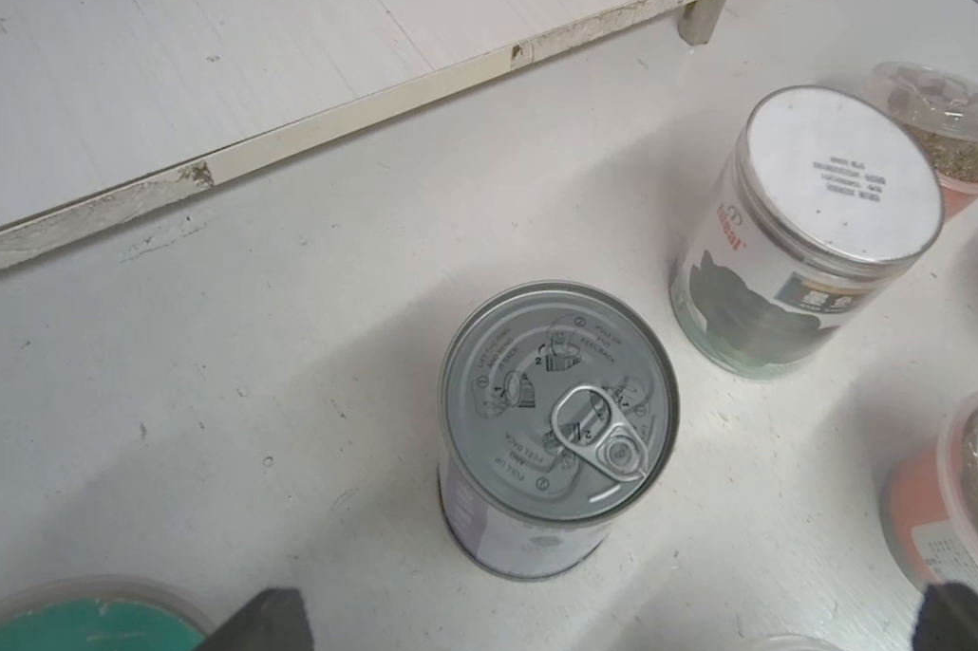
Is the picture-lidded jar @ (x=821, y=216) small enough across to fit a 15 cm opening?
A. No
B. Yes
B.
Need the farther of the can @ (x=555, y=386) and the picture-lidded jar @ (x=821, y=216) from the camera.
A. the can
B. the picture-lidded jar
B.
